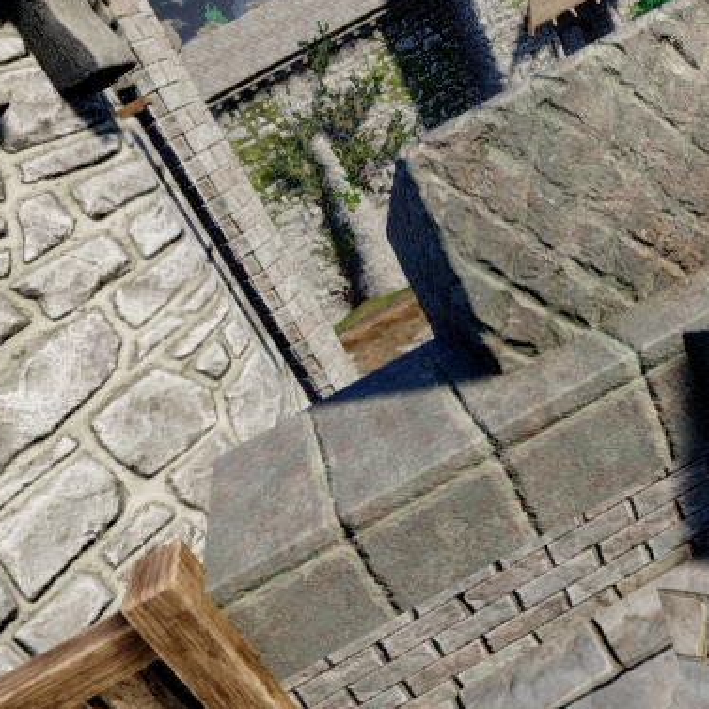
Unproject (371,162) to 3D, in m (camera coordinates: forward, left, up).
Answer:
(32.80, -0.99, 10.73)

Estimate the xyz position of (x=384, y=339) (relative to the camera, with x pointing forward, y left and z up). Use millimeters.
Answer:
(29734, -1535, 832)

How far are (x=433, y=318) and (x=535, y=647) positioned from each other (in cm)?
161

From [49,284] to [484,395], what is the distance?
3.39m

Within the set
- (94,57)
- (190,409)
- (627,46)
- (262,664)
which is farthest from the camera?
(190,409)

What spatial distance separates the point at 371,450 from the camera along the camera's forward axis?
2.44 meters

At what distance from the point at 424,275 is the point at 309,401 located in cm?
515

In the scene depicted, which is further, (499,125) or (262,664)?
(262,664)

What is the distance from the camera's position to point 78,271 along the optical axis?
4483mm

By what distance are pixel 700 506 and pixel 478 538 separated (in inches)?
38.0

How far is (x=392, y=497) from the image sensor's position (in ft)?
7.21

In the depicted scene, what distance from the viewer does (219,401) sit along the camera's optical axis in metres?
5.31

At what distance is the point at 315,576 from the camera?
7.42ft

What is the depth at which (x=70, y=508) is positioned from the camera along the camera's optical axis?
4327 millimetres

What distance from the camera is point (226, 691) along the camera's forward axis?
87.2 inches

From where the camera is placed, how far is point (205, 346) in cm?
526

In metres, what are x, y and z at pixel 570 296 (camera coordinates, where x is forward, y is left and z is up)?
(2.34, -0.85, 0.24)

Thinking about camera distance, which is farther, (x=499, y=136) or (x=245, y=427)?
(x=245, y=427)

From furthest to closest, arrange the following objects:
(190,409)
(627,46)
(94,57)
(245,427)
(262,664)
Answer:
(245,427), (190,409), (94,57), (262,664), (627,46)

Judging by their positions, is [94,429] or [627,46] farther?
[94,429]

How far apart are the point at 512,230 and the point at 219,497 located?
5.53 feet

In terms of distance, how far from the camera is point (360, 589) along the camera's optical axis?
2.32 meters

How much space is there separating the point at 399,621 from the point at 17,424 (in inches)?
119
